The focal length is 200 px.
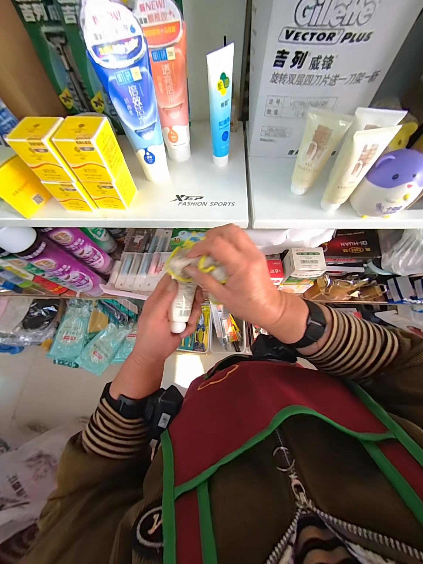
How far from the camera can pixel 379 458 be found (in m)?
0.16

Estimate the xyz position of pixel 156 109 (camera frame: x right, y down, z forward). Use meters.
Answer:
(-0.077, -0.242, 0.276)

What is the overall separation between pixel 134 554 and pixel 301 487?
12.7 centimetres

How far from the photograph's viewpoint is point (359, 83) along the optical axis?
0.872 ft

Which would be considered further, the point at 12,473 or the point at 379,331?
the point at 12,473

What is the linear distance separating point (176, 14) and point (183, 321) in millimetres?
383

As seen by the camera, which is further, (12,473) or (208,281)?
(12,473)

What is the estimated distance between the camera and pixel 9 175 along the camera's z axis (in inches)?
11.11

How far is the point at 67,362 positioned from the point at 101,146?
115.8 cm

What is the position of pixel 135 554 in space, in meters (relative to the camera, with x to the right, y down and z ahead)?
(-0.053, 0.189, 0.137)

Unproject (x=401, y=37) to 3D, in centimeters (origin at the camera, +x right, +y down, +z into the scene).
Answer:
(22.3, -28.7, 23.2)

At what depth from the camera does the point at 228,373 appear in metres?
0.30

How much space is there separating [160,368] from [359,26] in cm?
48.5

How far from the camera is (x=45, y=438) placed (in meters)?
0.85

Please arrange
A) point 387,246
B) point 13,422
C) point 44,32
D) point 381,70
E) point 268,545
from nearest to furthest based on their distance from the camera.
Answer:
point 268,545 < point 381,70 < point 44,32 < point 387,246 < point 13,422

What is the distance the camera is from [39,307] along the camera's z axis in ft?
3.45

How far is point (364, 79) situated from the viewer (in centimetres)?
26.2

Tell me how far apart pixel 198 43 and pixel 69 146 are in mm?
302

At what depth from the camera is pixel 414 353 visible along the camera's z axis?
243 mm

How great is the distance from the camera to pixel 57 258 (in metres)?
0.47

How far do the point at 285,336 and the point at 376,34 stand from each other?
366mm

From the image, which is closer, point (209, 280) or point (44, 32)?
point (209, 280)

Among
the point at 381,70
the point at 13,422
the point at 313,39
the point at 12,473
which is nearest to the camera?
the point at 313,39
